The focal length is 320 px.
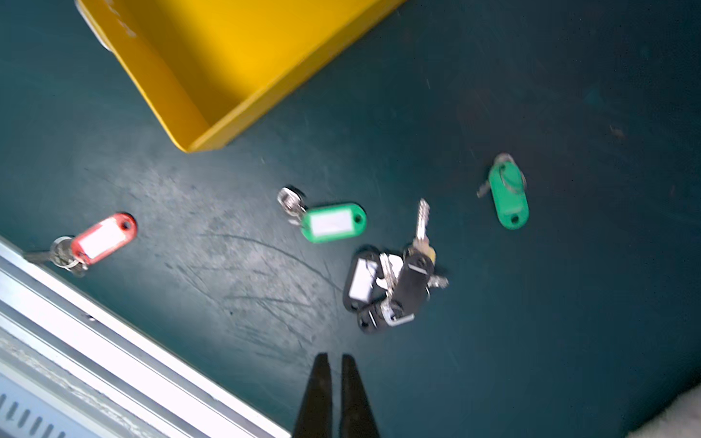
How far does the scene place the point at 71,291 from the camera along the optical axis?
237mm

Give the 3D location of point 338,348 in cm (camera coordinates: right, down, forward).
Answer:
(-1.1, 9.7, 26.7)

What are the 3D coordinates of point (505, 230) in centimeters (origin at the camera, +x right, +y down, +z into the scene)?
(11.8, 0.7, 26.5)

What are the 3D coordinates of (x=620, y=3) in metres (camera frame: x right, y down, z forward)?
(0.193, -0.145, 0.246)

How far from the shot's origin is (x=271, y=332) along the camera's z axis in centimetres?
25.9

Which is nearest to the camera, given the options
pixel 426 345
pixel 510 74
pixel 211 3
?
pixel 211 3

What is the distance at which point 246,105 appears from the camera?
0.566 ft

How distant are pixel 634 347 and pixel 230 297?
32.6 cm

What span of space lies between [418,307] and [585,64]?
0.207m

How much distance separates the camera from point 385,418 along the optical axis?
28.1 cm

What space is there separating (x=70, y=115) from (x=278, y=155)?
0.518 feet

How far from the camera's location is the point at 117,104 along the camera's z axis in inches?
8.67

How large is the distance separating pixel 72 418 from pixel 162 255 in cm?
14.7

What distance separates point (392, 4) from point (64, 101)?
0.245m

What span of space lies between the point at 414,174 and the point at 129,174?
0.711 feet

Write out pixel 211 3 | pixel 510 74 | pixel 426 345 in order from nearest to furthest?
pixel 211 3, pixel 510 74, pixel 426 345

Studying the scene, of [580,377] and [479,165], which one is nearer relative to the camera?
[479,165]

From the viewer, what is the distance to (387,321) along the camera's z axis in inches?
10.34

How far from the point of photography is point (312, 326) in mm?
262

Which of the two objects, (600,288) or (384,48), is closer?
(384,48)

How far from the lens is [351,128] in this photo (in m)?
0.241

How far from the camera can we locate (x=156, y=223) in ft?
0.776

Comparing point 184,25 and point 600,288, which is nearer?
point 184,25
